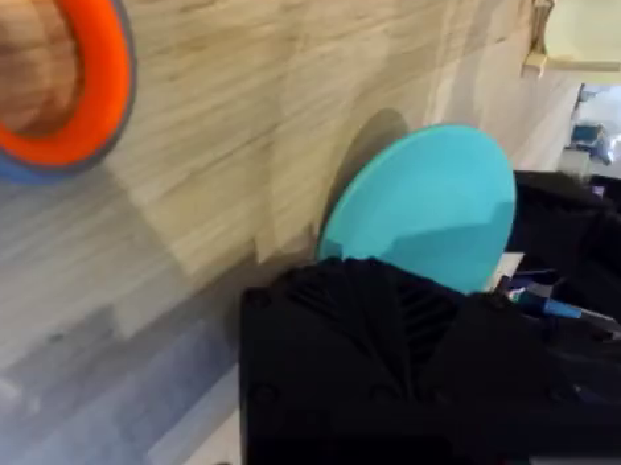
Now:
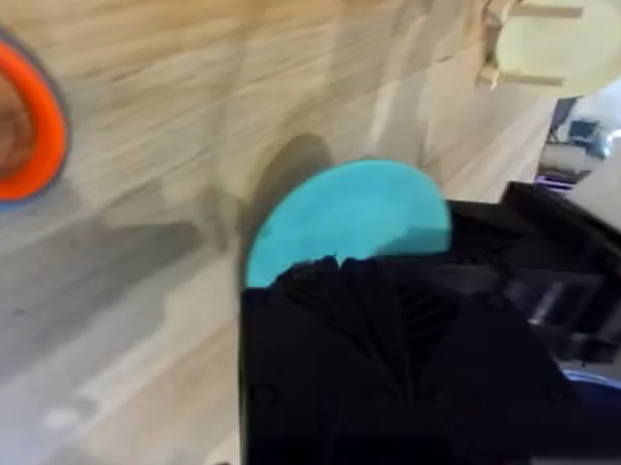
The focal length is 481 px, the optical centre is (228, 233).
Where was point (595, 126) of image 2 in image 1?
[598, 130]
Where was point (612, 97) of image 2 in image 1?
[617, 101]
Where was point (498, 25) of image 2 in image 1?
[549, 6]
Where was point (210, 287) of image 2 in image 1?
hidden
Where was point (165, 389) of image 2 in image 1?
[226, 429]
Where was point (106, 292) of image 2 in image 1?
[165, 307]
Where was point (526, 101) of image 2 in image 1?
[557, 96]
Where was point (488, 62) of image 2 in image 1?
[533, 50]
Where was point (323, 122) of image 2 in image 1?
[395, 99]
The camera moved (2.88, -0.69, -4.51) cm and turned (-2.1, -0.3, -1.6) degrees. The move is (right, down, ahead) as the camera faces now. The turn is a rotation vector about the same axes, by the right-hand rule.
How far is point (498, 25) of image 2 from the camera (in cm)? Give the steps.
In image 1: (549, 6)
Lens distortion: small
With the camera's turn undone = (549, 6) rotated by (2.1, 0.3, 1.6) degrees = (565, -7)
Disparity in x = 565 - 498 = 67 px
Pixels from centre = 565 - 228 = 337 px
Depth = (focal length * move right - pixels from centre * move ahead) / disparity = (481 * 2.88 - 337 * (-4.51)) / 67 = (1385.28 - (-1519.87)) / 67 = 2905.15 / 67 = 43.4 cm
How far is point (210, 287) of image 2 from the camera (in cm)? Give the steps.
In image 1: hidden, so can't triangulate
Depth by eye: about 23.5 cm
